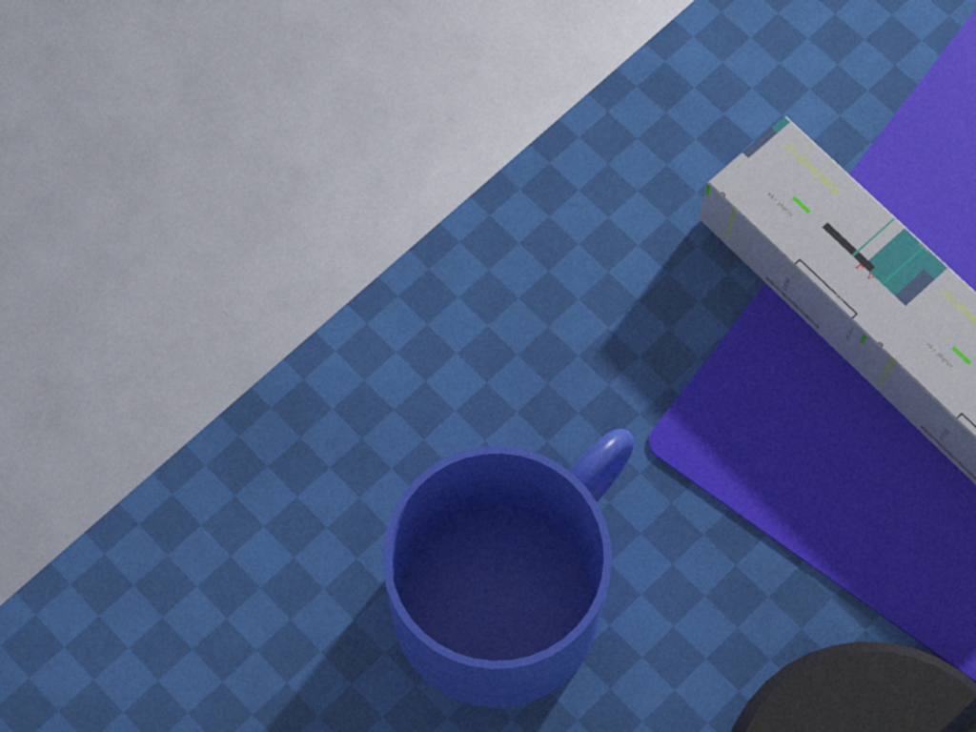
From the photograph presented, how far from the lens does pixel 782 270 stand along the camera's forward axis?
843mm

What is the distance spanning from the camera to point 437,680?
30.91 inches

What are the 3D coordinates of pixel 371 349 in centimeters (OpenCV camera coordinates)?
(-5.1, -0.7, 85.9)

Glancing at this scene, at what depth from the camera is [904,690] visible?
0.790m

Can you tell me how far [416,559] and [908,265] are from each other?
242mm

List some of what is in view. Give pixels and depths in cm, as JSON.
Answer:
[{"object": "mug", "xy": [501, 569], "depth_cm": 82.1}]

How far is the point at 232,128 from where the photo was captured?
74.51 inches

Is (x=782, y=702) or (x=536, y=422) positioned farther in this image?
(x=536, y=422)

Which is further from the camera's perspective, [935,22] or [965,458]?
[935,22]

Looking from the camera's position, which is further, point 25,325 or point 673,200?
point 25,325

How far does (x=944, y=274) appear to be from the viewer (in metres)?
0.829

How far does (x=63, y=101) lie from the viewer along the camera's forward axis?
1.902 meters

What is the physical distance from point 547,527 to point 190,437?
100.1cm

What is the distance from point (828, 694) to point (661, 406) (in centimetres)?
14.4

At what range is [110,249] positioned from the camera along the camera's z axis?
1.848 meters

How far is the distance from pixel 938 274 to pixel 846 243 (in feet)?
0.132

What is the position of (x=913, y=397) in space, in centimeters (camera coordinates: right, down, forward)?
(17.9, 1.3, 82.6)

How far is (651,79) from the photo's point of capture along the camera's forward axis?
0.906 meters
